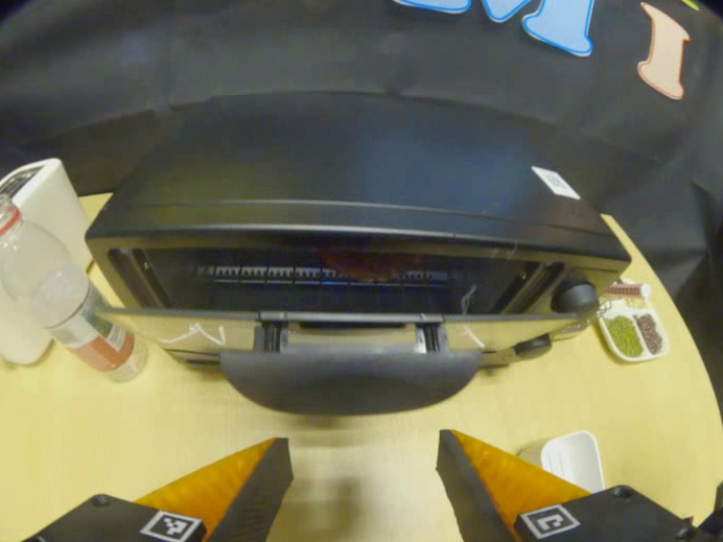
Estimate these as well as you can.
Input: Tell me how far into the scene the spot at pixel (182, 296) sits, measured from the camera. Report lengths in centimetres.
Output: 23 cm or so.
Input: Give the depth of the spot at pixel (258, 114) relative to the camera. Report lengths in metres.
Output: 0.27 m.
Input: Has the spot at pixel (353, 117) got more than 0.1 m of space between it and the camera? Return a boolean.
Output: True
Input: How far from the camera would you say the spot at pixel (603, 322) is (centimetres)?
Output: Around 35 cm.
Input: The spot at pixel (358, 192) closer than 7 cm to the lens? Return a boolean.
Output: False
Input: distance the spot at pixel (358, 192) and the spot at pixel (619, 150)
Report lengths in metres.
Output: My estimate is 0.68 m.
